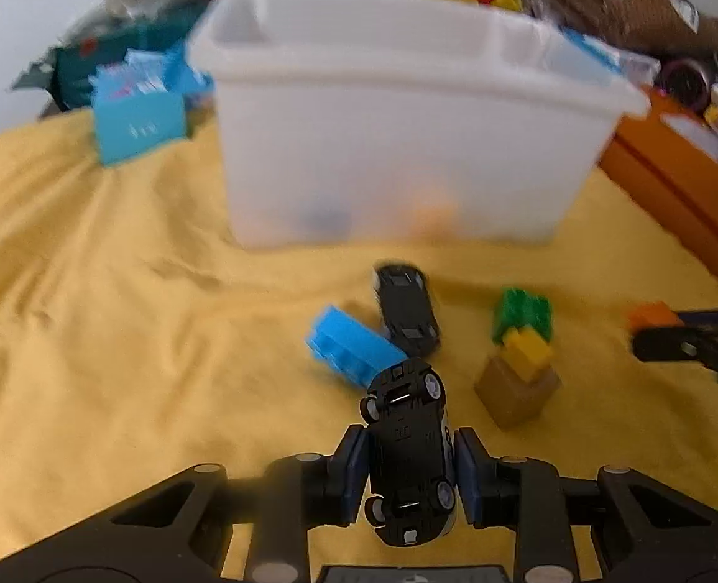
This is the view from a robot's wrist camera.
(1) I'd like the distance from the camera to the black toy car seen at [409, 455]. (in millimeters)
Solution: About 133 mm
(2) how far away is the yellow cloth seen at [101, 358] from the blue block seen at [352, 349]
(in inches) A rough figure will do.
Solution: About 5 in
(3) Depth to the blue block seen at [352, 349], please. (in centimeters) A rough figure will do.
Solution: About 22 cm
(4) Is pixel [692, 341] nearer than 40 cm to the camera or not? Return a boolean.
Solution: True
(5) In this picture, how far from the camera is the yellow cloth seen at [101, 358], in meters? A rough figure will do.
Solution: About 0.22 m
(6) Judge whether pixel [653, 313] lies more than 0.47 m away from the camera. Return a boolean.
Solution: False
